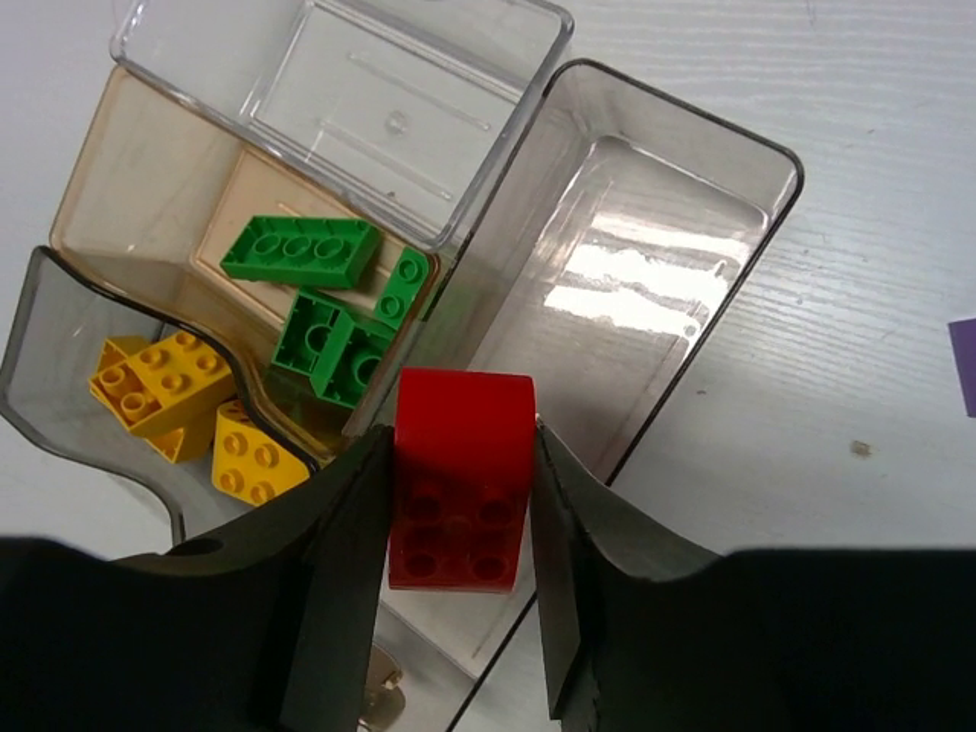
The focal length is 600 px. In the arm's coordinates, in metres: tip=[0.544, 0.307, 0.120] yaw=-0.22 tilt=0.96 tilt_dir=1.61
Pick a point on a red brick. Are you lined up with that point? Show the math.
Red brick: pixel (464, 488)
Going straight down, the gripper lands at: (463, 441)
Gap right in the picture ~ 0.004 m
Gap up in the picture ~ -0.010 m
Picture right, in the arm's axes = (cos(yaw), sin(yaw)) = (cos(-0.22), sin(-0.22)) = (0.976, -0.218)
Picture up, in the arm's axes = (-sin(yaw), cos(yaw)) = (0.218, 0.976)
Move = gap right * picture right + gap up * picture up = 0.004 * (0.976, -0.218) + (-0.010) * (0.218, 0.976) = (0.002, -0.011) m
New position = tip + move = (0.544, 0.307) + (0.002, -0.011) = (0.546, 0.296) m
Length of the move = sqrt(0.002**2 + (-0.011)**2) = 0.011 m
Lined up (within 0.02 m)? 0.011 < 0.02, so yes
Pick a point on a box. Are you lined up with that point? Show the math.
Box: pixel (682, 107)
Going straight down, the gripper lands at: (463, 441)
Gap right in the picture ~ 0.051 m
Gap up in the picture ~ 0.093 m
Picture right, in the arm's axes = (cos(yaw), sin(yaw)) = (cos(-0.22), sin(-0.22)) = (0.976, -0.218)
Picture up, in the arm's axes = (-sin(yaw), cos(yaw)) = (0.218, 0.976)
Move = gap right * picture right + gap up * picture up = 0.051 * (0.976, -0.218) + 0.093 * (0.218, 0.976) = (0.070, 0.080) m
New position = tip + move = (0.544, 0.307) + (0.070, 0.080) = (0.614, 0.387) m
Length of the move = sqrt(0.070**2 + 0.080**2) = 0.106 m
Lined up (within 0.02 m)? 0.106 >= 0.02, so no
